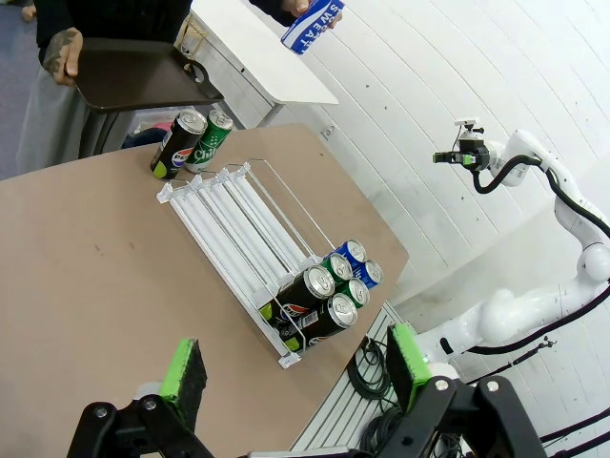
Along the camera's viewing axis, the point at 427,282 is 2.14 m out.
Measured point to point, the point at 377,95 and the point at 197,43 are 1.50 m apart.
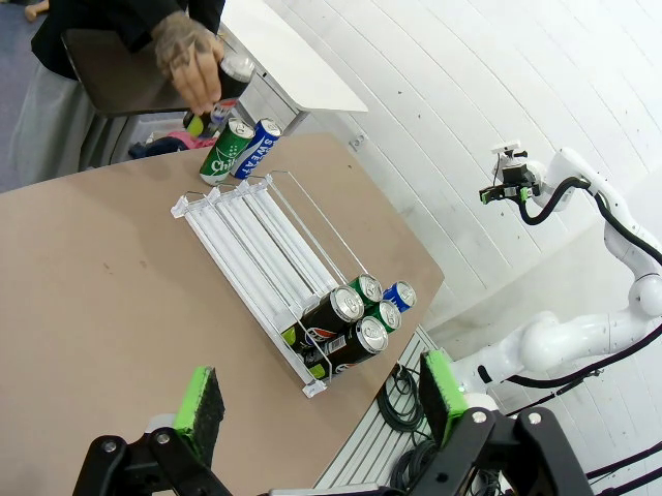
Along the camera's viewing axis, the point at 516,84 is 1.59 m out.
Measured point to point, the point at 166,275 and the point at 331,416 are 0.34 m apart.
